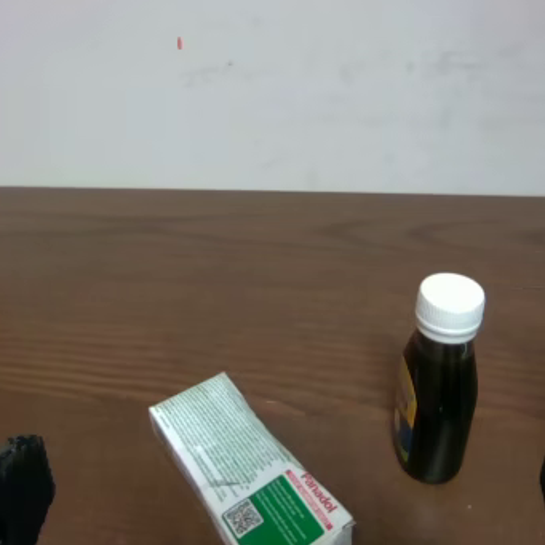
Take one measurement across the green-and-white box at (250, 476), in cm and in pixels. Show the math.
Real size ≈ 4.6 cm
Opposite edges: (210, 512), (284, 446)
Size in pixels = √((284 − 210)² + (512 − 446)²) = 99 px
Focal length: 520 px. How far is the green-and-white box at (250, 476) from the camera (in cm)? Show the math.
Distance from the camera = focal length × real size ÷ size in pixels = 520 × 4.6 ÷ 99 = 24.2 cm
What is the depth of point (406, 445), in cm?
27.2
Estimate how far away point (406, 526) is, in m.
0.256
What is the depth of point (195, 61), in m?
0.545
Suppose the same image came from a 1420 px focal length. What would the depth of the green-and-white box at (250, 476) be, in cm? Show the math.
Distance from the camera = focal length × real size ÷ size in pixels = 1420 × 4.6 ÷ 99 = 66.0 cm
